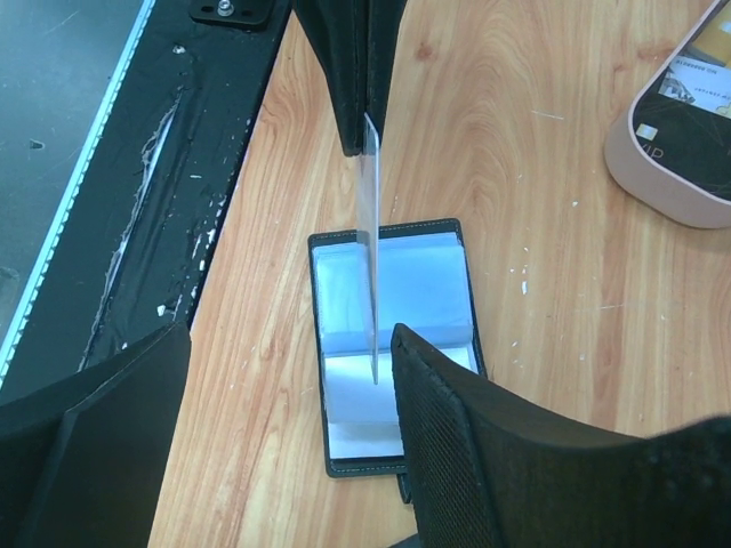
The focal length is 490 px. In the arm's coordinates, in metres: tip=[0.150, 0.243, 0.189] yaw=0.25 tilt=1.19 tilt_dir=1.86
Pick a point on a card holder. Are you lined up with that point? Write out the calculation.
Card holder: at (424, 273)
Spot straight below the gripper: (318, 385)
Error right in the picture ≈ 0.069 m
Error up in the picture ≈ 0.070 m
Picture right, in the arm's axes = (cos(yaw), sin(yaw)) = (cos(0.25), sin(0.25)) = (0.969, 0.247)
Picture up, in the arm's axes = (-sin(yaw), cos(yaw)) = (-0.247, 0.969)
Move = error right · picture right + error up · picture up = 0.069 · (0.969, 0.247) + 0.070 · (-0.247, 0.969) = (0.050, 0.085) m
Target = tip + move = (0.150, 0.243) + (0.050, 0.085) = (0.200, 0.328) m
Distance to move = √(0.050² + 0.085²) = 0.099 m
Lined up (within 0.02 m)? 0.099 ≥ 0.02, so no
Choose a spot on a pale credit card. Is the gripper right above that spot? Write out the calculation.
Pale credit card: at (727, 91)
Spot straight below the gripper: (318, 385)
Error right in the picture ≈ 0.272 m
Error up in the picture ≈ 0.184 m
Picture right, in the arm's axes = (cos(yaw), sin(yaw)) = (cos(0.25), sin(0.25)) = (0.969, 0.247)
Picture up, in the arm's axes = (-sin(yaw), cos(yaw)) = (-0.247, 0.969)
Move = error right · picture right + error up · picture up = 0.272 · (0.969, 0.247) + 0.184 · (-0.247, 0.969) = (0.218, 0.245) m
Target = tip + move = (0.150, 0.243) + (0.218, 0.245) = (0.368, 0.488) m
Distance to move = √(0.218² + 0.245²) = 0.328 m
Lined up (within 0.02 m)? 0.328 ≥ 0.02, so no
